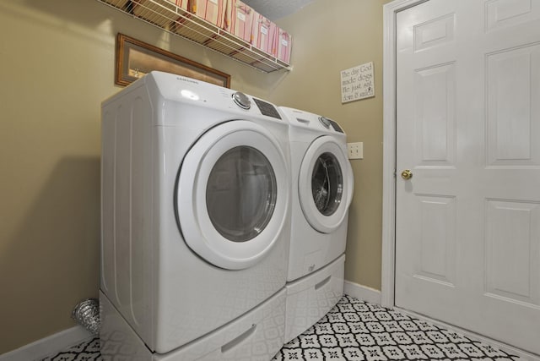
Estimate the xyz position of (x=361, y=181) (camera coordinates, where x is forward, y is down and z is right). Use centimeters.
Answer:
(181, 1, 64)

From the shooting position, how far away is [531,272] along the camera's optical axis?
124 centimetres

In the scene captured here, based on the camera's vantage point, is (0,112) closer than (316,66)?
Yes

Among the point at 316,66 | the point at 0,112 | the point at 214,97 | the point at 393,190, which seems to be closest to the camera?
the point at 214,97

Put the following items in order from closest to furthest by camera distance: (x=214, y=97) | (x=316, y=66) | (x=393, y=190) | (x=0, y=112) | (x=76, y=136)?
(x=214, y=97)
(x=0, y=112)
(x=76, y=136)
(x=393, y=190)
(x=316, y=66)

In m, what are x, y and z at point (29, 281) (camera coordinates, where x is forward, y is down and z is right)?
(1.16, 0.45, -1.08)

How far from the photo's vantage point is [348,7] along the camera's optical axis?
1858 millimetres

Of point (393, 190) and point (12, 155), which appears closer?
point (12, 155)

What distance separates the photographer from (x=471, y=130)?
1385 millimetres

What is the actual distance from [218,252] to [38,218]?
95 centimetres

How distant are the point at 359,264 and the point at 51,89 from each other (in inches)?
79.6

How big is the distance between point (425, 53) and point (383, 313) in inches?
62.8

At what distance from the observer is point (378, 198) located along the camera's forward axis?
1.73m

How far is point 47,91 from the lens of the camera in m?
1.19

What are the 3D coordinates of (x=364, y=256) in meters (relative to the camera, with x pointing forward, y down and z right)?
(1.78, 0.52, 0.65)

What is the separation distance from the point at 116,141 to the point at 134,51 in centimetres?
75

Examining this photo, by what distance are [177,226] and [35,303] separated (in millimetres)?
968

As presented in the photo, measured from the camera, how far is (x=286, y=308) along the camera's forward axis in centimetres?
124

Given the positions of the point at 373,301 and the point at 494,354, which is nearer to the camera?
the point at 494,354

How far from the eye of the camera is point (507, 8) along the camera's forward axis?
4.25ft

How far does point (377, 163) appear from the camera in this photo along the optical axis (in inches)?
68.1

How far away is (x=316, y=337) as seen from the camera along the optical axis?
1367mm

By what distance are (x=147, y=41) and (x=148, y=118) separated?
1025 mm
